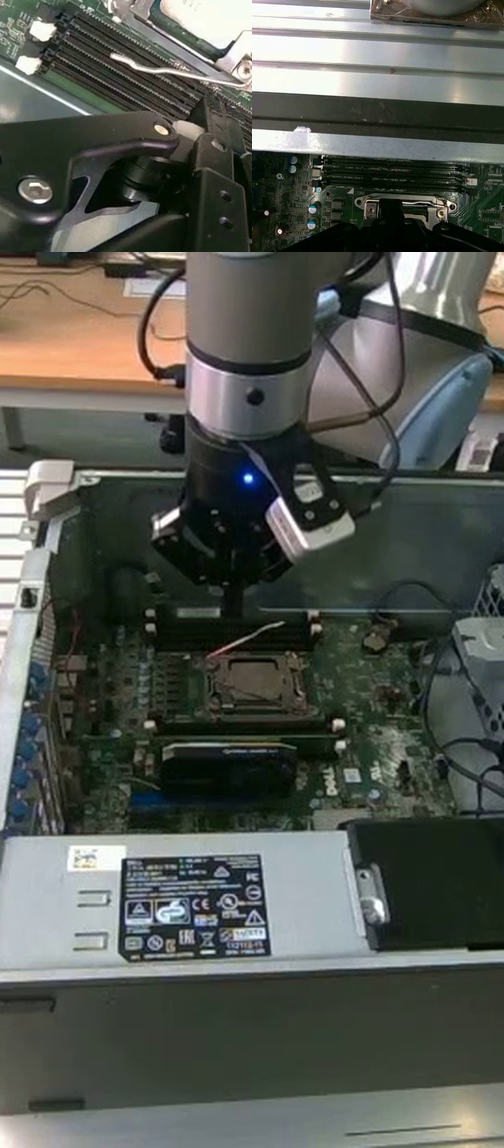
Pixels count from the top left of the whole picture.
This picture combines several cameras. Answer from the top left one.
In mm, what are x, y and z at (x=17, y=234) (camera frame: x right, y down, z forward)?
(-19, 19, 69)

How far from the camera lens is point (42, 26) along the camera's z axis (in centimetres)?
18.3

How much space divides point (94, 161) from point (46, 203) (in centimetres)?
2.2

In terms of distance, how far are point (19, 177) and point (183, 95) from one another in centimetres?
14.0

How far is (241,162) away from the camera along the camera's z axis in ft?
0.39

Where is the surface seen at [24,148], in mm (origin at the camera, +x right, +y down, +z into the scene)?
(-21, 5, 82)

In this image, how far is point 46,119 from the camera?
9.4 centimetres

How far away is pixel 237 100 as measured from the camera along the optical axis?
201mm

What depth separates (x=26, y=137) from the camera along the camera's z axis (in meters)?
0.09

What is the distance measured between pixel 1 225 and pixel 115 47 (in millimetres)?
142

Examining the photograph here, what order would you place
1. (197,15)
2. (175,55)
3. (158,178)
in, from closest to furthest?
(158,178) < (197,15) < (175,55)

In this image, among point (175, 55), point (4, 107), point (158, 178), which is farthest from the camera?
point (4, 107)

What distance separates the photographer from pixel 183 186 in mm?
105

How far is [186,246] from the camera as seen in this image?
7.5cm

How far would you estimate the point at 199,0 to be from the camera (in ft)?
0.56

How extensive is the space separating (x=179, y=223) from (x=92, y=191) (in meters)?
0.03

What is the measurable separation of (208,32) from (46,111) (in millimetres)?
95

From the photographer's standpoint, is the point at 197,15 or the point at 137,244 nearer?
the point at 137,244

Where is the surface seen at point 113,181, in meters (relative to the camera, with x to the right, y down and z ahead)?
(-0.003, 0.016, 0.108)

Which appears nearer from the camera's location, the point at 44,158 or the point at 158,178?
the point at 44,158

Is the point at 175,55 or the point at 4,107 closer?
the point at 175,55

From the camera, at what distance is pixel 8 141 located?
0.270 feet

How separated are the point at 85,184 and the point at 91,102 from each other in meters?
0.13
